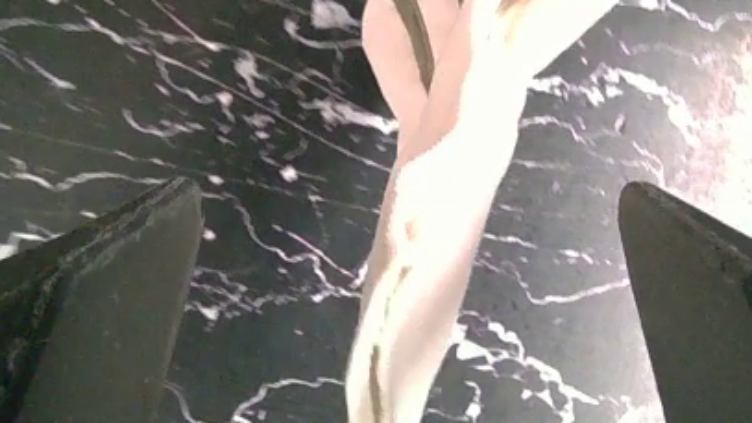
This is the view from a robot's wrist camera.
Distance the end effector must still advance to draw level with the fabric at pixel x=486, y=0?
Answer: 4.4 cm
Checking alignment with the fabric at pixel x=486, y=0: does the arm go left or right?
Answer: Right
